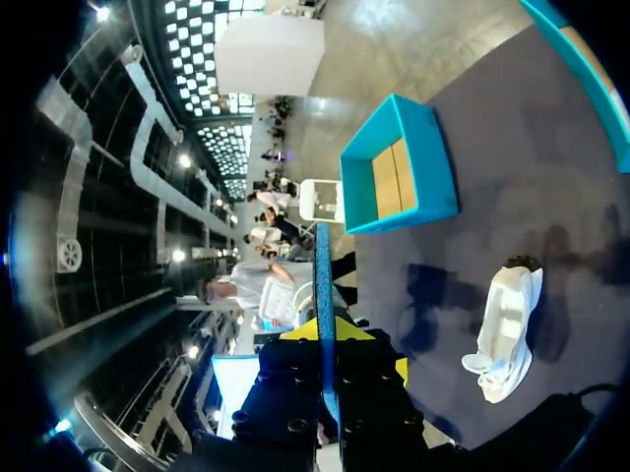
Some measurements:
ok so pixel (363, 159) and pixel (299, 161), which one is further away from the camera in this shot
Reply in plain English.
Ranking pixel (363, 159) and pixel (299, 161) by depth, the farther comes out as pixel (299, 161).
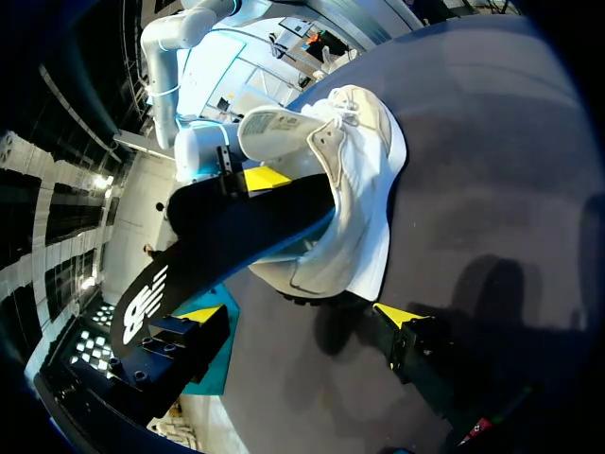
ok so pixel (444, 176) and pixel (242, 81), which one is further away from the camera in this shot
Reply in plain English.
Ranking pixel (444, 176) and pixel (242, 81) by depth, the farther comes out as pixel (242, 81).
